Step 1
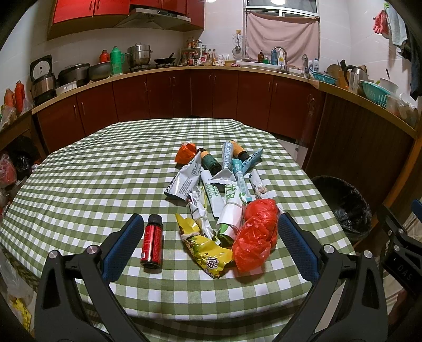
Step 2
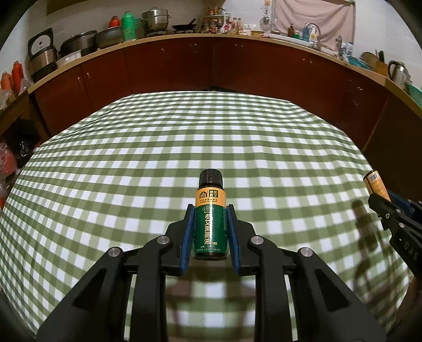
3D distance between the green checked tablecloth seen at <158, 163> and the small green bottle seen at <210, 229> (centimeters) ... 14
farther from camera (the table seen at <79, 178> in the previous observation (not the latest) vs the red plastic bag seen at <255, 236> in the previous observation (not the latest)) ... table
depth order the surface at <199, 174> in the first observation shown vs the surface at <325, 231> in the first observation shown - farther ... surface at <199, 174> in the first observation shown
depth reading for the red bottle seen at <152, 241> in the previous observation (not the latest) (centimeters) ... 17
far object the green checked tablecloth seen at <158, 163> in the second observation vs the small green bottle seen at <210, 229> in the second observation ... green checked tablecloth
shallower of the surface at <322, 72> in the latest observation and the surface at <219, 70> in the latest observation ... surface at <322, 72> in the latest observation
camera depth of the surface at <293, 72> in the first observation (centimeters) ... 166
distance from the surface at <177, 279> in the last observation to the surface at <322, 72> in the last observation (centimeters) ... 176
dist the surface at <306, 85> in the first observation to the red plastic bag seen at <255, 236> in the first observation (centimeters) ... 176
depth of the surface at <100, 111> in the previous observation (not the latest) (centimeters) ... 104
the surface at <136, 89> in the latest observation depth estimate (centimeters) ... 107
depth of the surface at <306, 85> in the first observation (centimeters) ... 131
